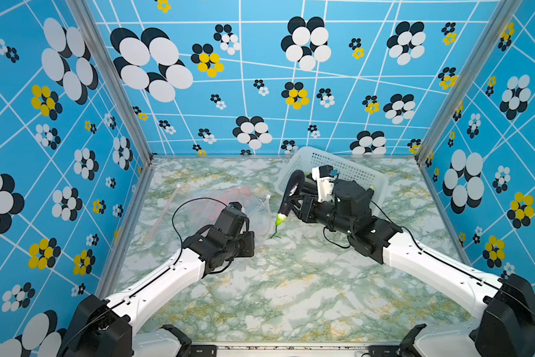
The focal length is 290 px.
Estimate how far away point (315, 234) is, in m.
0.99
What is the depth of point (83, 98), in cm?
85.1
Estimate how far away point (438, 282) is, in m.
0.49
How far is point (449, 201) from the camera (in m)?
1.09
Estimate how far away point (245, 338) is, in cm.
79.2
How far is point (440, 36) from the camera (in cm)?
88.0
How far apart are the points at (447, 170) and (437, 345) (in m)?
0.72
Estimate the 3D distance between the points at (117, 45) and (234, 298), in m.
0.87
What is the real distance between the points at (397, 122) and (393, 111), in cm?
5.9
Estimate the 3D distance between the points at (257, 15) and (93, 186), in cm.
73.6
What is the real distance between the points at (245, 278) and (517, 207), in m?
0.80
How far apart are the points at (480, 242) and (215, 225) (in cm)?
86.5
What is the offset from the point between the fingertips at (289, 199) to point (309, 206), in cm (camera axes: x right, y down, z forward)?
3.9, 1.2, -10.2
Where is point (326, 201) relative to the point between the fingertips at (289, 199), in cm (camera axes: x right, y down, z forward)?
8.6, 0.2, -7.0
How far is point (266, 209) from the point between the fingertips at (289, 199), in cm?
12.9
